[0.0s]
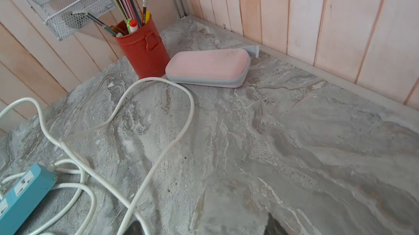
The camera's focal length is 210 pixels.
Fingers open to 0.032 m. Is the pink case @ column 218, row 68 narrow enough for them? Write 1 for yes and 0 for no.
0

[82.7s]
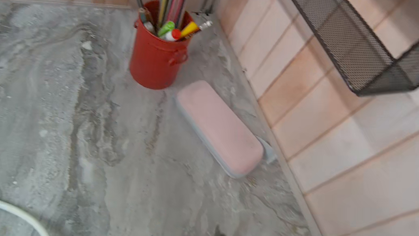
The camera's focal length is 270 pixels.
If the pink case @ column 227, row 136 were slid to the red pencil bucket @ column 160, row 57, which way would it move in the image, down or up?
Up.

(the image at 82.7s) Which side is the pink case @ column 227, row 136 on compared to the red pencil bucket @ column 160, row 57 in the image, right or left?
Right.

